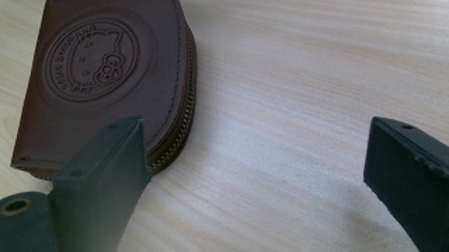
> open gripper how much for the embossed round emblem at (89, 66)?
That'd be about 5 centimeters.
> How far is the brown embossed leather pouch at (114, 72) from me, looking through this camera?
Close to 15 centimeters.
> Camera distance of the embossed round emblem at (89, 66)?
Estimated at 15 centimeters.
